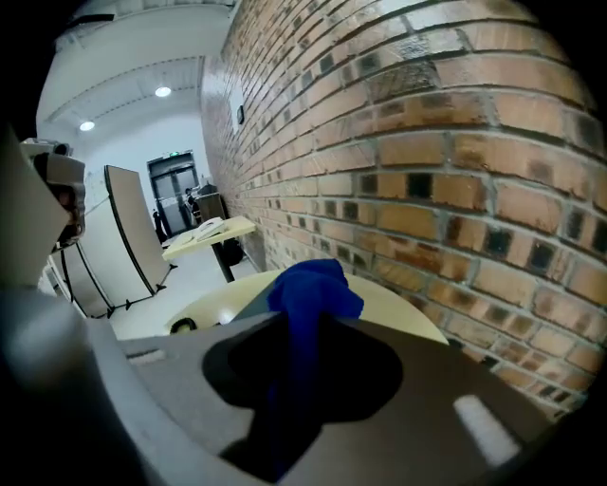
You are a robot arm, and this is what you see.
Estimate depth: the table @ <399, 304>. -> 10.0 inches.
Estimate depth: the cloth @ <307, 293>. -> 4.1 inches.
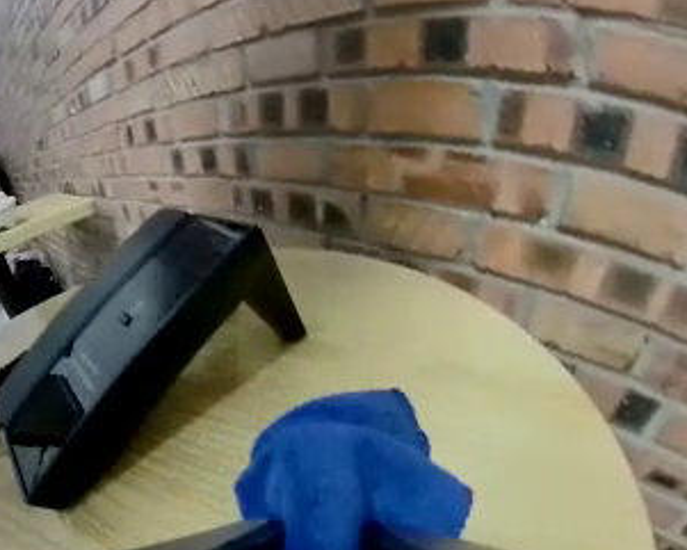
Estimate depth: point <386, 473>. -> 3.9 inches.
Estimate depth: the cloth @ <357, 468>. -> 3.8 inches.
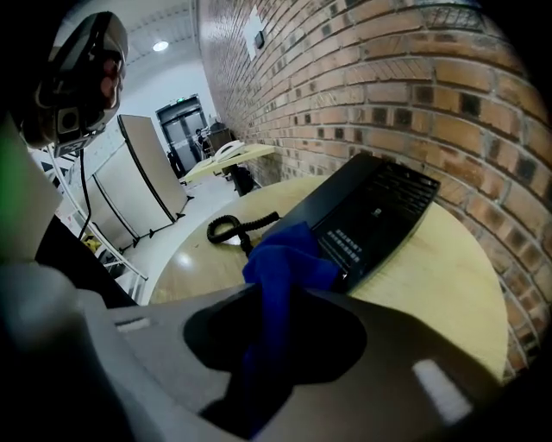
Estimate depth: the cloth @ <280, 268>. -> 4.1 inches.
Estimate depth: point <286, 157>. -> 32.1 inches.
